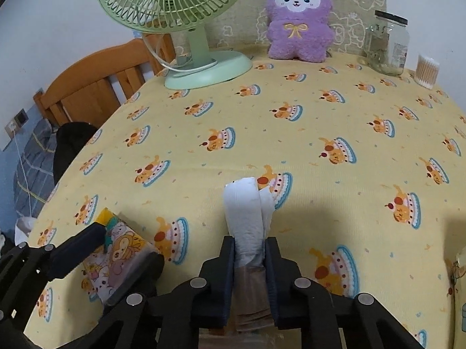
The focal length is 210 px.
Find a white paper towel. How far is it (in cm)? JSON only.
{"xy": [249, 209], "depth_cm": 12.3}
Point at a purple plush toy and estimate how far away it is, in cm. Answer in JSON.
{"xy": [305, 19], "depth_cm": 27.5}
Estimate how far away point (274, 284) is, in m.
0.078
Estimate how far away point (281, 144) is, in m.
0.189
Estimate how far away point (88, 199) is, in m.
0.176
